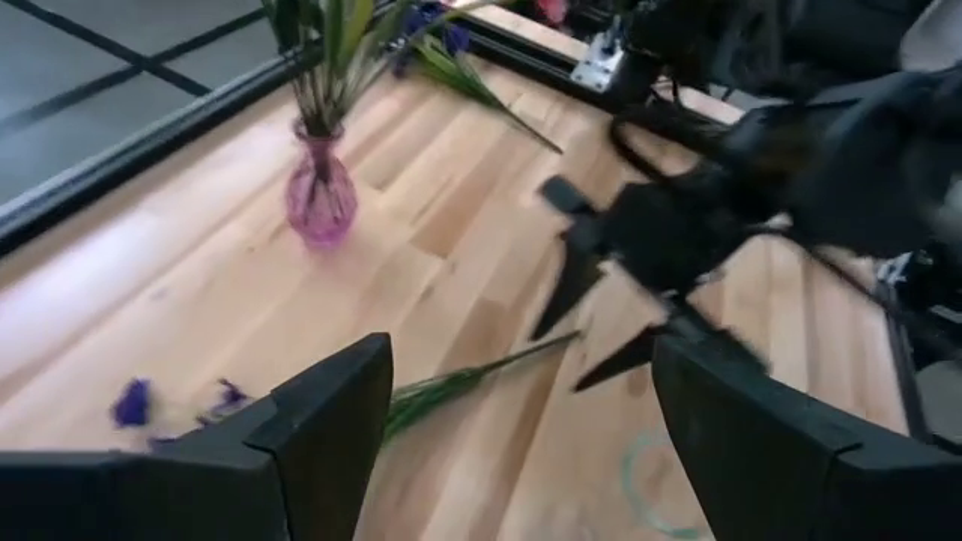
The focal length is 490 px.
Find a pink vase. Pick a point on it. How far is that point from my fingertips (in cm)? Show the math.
Where the fingertips would meet: at (529, 359), depth ≈ 11.0 cm
Pink vase: at (322, 194), depth ≈ 38.6 cm
Forward = object depth - fingertip depth = 38.6 - 11.0 = 27.6 cm
Right of the fingertips ≈ -13.9 cm
Down from the fingertips ≈ -8.3 cm
Total distance = √(forward² + right² + down²) = √(27.6² + (-13.9)² + (-8.3)²) = 32.0 cm
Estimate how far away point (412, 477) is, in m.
0.33
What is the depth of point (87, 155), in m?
1.50
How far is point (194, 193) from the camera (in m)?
0.43
